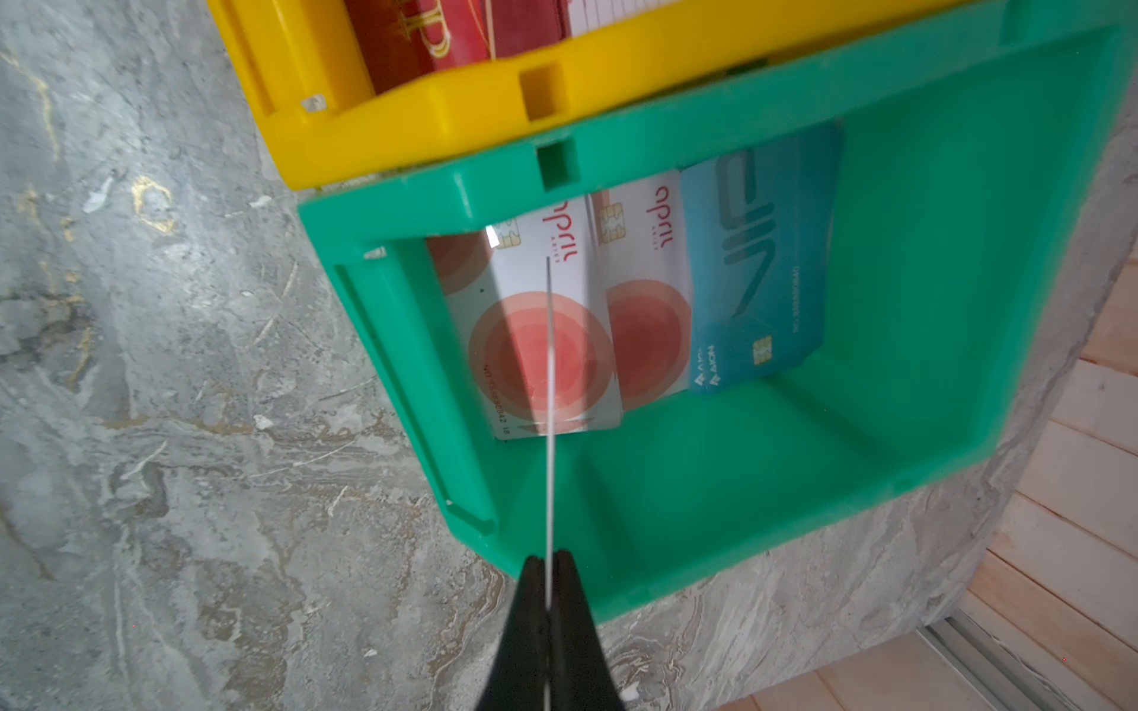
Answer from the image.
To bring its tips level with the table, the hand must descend 85 millimetres.
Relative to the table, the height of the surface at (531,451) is 18 millimetres.
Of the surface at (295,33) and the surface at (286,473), the surface at (295,33) is higher.
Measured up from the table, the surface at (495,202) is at 81 millimetres.
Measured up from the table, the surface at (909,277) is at 53 millimetres.
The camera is 148 millimetres above the table.
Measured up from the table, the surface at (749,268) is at 26 millimetres.
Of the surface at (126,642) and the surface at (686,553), the surface at (126,642) is lower.
